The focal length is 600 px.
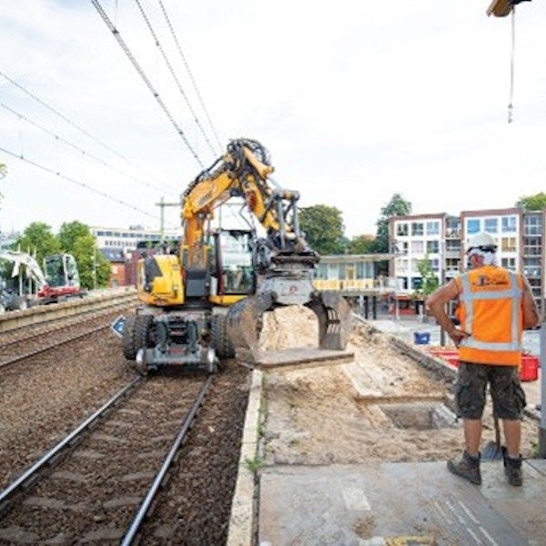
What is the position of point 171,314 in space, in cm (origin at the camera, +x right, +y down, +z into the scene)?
(-187, 76, 1097)

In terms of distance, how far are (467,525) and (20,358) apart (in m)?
11.7

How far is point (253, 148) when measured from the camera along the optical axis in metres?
10.5

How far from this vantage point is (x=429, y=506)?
411 cm

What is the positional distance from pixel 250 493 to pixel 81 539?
148 cm

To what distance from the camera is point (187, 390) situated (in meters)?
9.90

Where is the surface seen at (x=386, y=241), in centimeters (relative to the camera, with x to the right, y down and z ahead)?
(1324, -367, 6969)

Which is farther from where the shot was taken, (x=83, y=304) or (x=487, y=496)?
(x=83, y=304)

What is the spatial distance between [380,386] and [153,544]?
5.33 metres

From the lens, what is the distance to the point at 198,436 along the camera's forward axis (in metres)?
7.43

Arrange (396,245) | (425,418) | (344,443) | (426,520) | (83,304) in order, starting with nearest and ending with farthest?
(426,520) < (344,443) < (425,418) < (83,304) < (396,245)

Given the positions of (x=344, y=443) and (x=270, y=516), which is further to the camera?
(x=344, y=443)

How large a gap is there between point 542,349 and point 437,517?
171 centimetres

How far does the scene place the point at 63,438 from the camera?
23.7ft

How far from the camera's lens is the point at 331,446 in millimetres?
5828

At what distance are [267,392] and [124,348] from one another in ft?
13.6

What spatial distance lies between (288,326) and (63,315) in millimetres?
12578

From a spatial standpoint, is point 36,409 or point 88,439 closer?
point 88,439

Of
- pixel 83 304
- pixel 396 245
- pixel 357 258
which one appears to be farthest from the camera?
pixel 396 245

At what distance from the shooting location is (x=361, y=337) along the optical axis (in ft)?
51.0

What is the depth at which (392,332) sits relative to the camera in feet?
58.1

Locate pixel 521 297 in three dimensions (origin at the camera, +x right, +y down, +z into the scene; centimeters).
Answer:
(186, 18, 445)

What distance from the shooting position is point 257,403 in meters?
7.45
